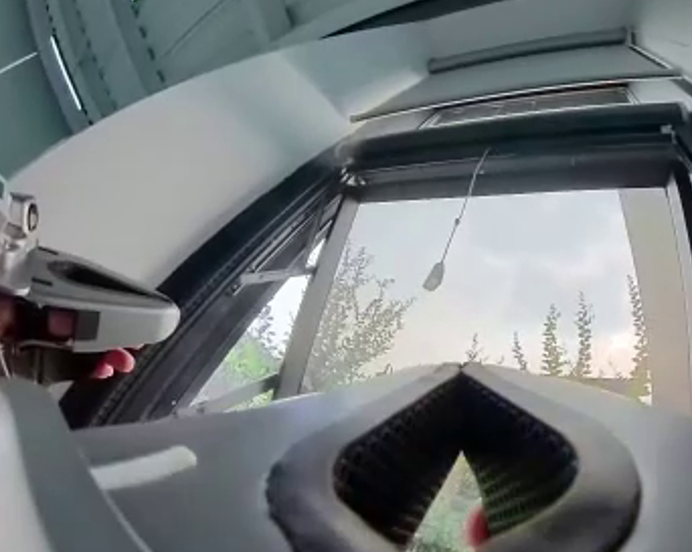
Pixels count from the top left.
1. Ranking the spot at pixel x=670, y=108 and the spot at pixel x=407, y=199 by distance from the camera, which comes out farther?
spot at pixel x=407, y=199
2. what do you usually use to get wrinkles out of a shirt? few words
A hot clothes iron
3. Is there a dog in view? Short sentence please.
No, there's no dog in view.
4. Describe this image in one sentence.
A wide-angle wrist-camera view looking up at an open roof window with a cord hanging in front of it, trees and a cloudy sky outside, and gray gripper parts in the foreground.
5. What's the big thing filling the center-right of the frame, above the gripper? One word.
Window
